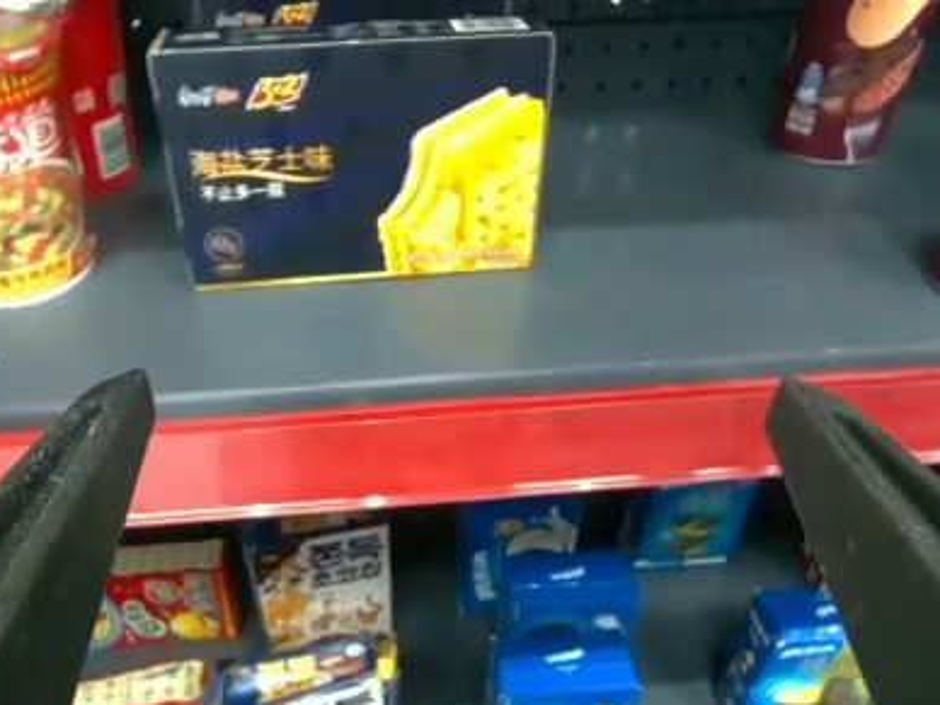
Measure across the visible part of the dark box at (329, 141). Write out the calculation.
Actual span: about 15.8 cm
Endpoints: (166, 152), (548, 128)
Span in the image = sqrt((548 - 166)^2 + (152 - 128)^2) = 383 px
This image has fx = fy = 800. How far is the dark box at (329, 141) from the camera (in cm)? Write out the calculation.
Distance from the camera = focal length * actual span / span in the image = 800 * 15.8 / 383 = 33.0 cm
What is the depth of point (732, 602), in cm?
74.0
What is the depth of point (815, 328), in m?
0.339
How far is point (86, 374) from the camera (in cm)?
31.6
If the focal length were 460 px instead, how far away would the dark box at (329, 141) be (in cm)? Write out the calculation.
Distance from the camera = focal length * actual span / span in the image = 460 * 15.8 / 383 = 19.0 cm
